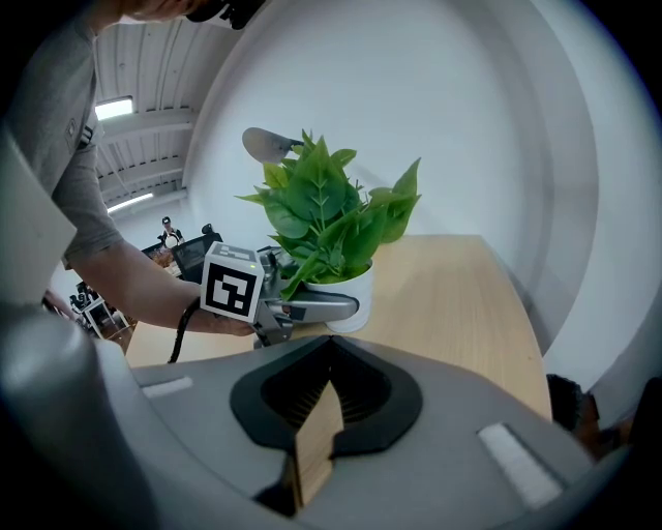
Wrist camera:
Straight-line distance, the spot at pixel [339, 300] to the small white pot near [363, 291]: 38 mm.
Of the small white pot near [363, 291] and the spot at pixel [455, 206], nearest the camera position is the small white pot near [363, 291].
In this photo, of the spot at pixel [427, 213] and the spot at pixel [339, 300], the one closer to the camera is the spot at pixel [339, 300].
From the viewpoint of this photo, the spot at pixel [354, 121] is 542 mm away.
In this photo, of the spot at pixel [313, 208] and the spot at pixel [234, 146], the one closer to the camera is the spot at pixel [313, 208].
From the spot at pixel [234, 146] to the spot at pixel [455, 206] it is 1717 mm.
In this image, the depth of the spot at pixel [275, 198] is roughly 167 mm.
